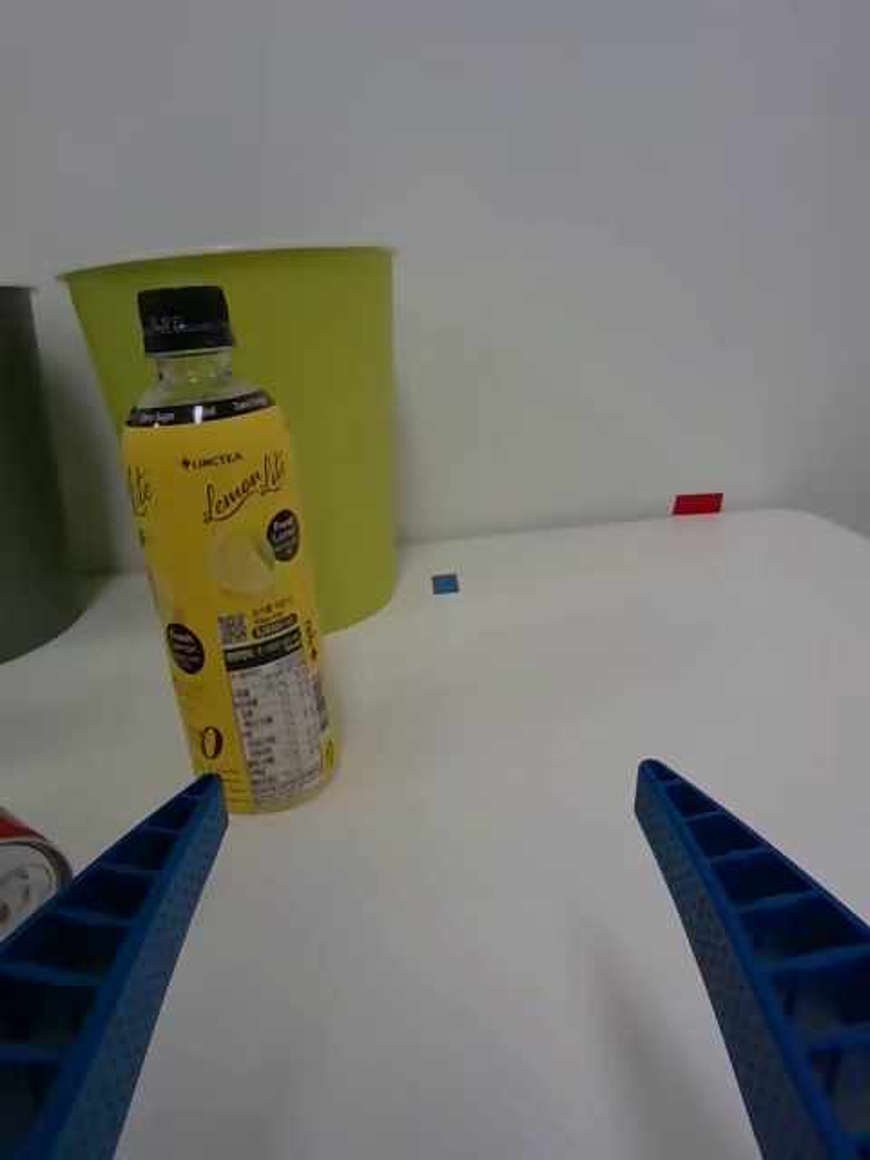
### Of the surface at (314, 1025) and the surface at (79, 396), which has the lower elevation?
surface at (314, 1025)

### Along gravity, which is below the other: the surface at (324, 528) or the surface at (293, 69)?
surface at (324, 528)

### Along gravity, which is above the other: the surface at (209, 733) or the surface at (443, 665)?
surface at (209, 733)

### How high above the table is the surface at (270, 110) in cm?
33.2

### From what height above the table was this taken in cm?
19.6

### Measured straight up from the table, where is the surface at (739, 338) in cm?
15.1

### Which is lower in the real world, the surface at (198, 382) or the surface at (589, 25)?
surface at (198, 382)

